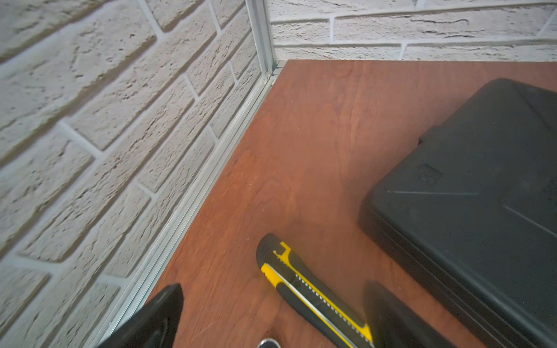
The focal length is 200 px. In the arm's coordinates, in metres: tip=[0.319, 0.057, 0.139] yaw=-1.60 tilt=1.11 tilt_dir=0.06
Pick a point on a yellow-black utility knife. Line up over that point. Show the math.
Yellow-black utility knife: at (310, 289)
Going straight down, the gripper lands at: (296, 309)
Gap right in the image ~ 0.016 m
Gap up in the image ~ 0.016 m
Image right, in the arm's axes = (cos(yaw), sin(yaw)) = (cos(-1.60), sin(-1.60)) = (-0.029, -1.000)
Image up, in the arm's axes = (-sin(yaw), cos(yaw)) = (1.000, -0.029)
Move = gap right * image right + gap up * image up = 0.016 * (-0.029, -1.000) + 0.016 * (1.000, -0.029) = (0.016, -0.016) m
Goal = tip + move = (0.319, 0.057) + (0.016, -0.016) = (0.335, 0.041) m
Length of the move = sqrt(0.016**2 + (-0.016)**2) = 0.023 m
Lined up to begin with (within 0.02 m)? 0.023 >= 0.02, so no
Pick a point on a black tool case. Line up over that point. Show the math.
Black tool case: at (481, 195)
Going straight down, the gripper lands at: (296, 309)
Gap right in the image ~ 0.165 m
Gap up in the image ~ 0.070 m
Image right, in the arm's axes = (cos(yaw), sin(yaw)) = (cos(-1.60), sin(-1.60)) = (-0.029, -1.000)
Image up, in the arm's axes = (-sin(yaw), cos(yaw)) = (1.000, -0.029)
Move = gap right * image right + gap up * image up = 0.165 * (-0.029, -1.000) + 0.070 * (1.000, -0.029) = (0.065, -0.167) m
Goal = tip + move = (0.319, 0.057) + (0.065, -0.167) = (0.384, -0.110) m
Length of the move = sqrt(0.065**2 + (-0.167)**2) = 0.179 m
Lined up to begin with (within 0.02 m)? 0.179 >= 0.02, so no
